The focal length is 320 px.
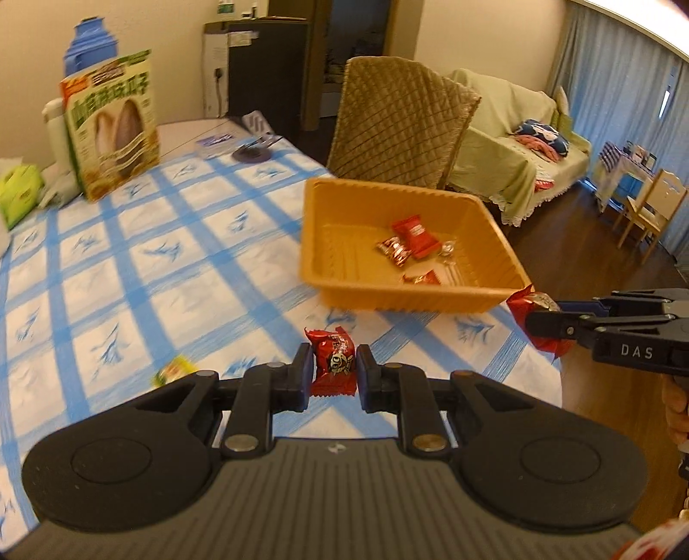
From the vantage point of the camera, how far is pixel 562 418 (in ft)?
0.188

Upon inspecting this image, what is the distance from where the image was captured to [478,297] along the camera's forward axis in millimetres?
339

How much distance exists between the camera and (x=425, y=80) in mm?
740

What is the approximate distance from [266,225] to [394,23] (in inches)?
77.16

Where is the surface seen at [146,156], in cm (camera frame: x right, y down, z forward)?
(-38.2, -23.4, 53.7)

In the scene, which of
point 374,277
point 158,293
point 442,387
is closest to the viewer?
point 442,387

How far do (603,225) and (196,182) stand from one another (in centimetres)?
362.4

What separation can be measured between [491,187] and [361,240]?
5.339 feet

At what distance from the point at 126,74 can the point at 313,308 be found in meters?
0.517

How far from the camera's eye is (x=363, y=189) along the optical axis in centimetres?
44.9

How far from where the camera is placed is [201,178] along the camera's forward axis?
54.0 centimetres

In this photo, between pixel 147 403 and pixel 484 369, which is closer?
pixel 147 403

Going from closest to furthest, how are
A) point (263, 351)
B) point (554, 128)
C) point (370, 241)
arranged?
point (263, 351) < point (370, 241) < point (554, 128)

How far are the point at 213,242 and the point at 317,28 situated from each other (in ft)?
8.617

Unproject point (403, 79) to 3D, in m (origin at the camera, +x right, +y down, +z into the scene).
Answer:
(0.192, -0.546, 0.782)

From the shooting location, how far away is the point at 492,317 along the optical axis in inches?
14.82

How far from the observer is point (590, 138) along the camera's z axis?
9.608 feet

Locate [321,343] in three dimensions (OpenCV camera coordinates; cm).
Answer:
(-0.7, 3.3, 14.8)

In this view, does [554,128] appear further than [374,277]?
Yes

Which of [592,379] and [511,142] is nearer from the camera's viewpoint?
[592,379]

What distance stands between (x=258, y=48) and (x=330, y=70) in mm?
2534

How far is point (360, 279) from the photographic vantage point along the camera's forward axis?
40.1 centimetres

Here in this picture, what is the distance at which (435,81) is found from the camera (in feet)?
2.367
